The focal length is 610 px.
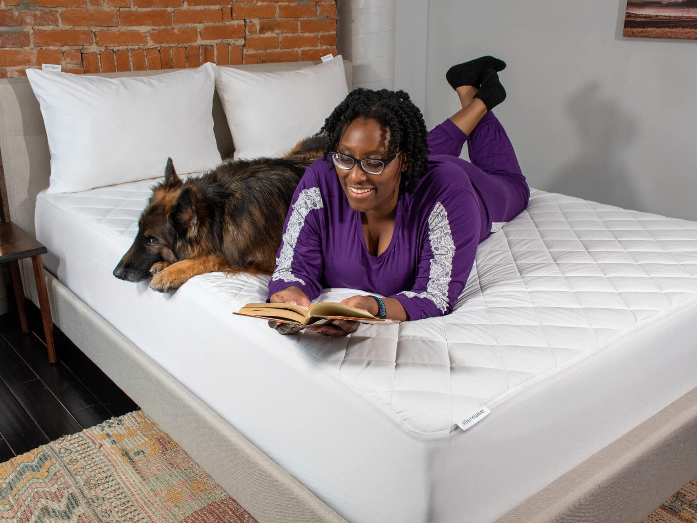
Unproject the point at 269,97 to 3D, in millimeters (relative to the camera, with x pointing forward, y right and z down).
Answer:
(2964, -384, -796)

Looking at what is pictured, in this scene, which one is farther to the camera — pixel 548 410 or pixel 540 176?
pixel 540 176

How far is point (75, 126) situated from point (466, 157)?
2605 millimetres

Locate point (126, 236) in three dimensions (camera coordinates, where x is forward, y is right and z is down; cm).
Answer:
(206, -75, -8)

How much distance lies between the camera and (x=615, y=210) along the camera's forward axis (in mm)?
2371

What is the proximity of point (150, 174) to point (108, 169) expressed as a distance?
0.18 m

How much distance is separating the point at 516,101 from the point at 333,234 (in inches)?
100

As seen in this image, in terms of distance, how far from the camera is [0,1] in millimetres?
2544

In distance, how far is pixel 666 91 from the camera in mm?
3138

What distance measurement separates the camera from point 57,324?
2568mm

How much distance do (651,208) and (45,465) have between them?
3137mm

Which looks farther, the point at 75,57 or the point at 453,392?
the point at 75,57

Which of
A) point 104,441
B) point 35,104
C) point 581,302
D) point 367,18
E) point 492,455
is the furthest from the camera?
point 367,18

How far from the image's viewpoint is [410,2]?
4099mm

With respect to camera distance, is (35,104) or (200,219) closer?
(200,219)

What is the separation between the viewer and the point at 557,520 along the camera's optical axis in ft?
4.08

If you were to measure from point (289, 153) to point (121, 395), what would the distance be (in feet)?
3.86

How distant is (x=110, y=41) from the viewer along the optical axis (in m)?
2.91

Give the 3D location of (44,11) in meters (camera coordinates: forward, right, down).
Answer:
(2.67, -1.33, -1.09)

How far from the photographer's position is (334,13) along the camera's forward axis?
3681mm

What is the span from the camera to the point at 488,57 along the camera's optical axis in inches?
104

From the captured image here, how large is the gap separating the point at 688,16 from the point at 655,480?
2.44 metres

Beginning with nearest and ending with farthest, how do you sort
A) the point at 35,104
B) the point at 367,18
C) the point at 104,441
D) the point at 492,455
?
the point at 492,455, the point at 104,441, the point at 35,104, the point at 367,18
